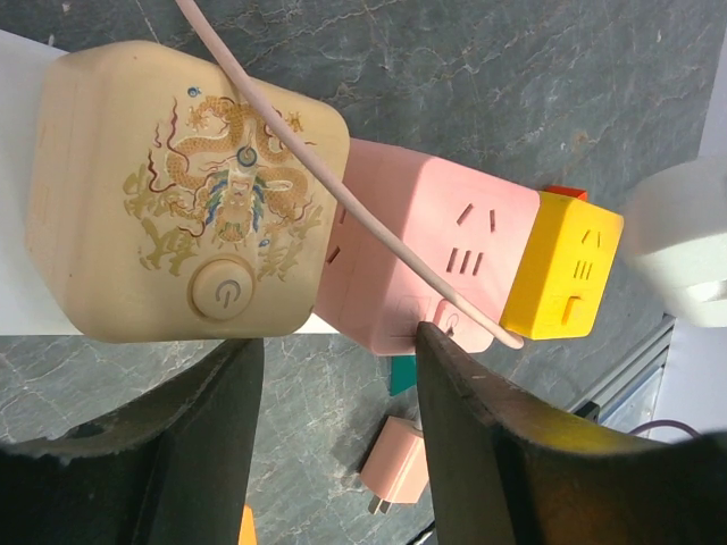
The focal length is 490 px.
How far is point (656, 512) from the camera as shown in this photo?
42 mm

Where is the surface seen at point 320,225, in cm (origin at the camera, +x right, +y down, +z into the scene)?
(-1.0, -1.1, 11.4)

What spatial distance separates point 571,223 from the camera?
0.646 ft

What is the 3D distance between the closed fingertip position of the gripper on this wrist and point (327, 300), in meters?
0.01

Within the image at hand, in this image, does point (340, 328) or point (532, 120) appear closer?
point (340, 328)

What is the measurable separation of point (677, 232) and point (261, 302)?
0.278 feet

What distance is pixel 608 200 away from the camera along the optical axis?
1.374 ft

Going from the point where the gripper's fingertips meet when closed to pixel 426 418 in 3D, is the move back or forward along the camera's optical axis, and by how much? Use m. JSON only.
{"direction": "back", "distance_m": 0.020}

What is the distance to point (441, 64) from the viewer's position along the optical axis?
0.25 meters

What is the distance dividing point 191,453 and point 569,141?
0.34m

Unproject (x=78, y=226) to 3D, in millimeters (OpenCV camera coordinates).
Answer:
(-50, -8, 84)

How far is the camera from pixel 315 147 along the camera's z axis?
107 mm

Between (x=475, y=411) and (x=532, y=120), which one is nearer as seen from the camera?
(x=475, y=411)

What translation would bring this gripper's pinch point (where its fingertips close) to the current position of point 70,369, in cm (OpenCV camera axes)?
(-9.7, 1.6, 2.3)

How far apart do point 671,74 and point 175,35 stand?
0.43m

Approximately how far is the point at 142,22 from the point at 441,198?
11.3 centimetres

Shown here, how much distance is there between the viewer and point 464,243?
0.15m

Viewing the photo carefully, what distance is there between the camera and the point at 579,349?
473 millimetres

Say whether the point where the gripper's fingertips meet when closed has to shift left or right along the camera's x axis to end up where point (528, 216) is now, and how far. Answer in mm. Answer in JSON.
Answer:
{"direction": "right", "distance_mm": 63}

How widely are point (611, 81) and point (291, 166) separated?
348mm

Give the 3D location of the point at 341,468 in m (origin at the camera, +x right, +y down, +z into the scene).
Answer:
(-0.013, 0.116, 0.289)

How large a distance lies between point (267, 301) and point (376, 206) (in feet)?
0.15

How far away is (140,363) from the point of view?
18.9 centimetres

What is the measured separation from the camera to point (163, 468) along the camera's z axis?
66 mm

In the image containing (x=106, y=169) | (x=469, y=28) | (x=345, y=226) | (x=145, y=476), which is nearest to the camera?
(x=145, y=476)

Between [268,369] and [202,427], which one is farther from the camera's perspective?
[268,369]

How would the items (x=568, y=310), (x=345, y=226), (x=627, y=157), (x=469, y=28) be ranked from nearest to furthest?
1. (x=345, y=226)
2. (x=568, y=310)
3. (x=469, y=28)
4. (x=627, y=157)
